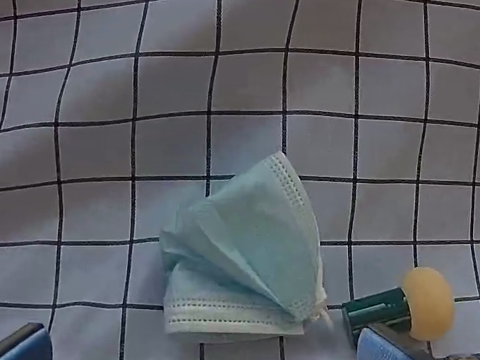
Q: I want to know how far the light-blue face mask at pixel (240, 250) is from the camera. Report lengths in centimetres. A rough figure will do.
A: 26 centimetres
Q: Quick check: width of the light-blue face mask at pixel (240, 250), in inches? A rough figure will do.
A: 3 inches
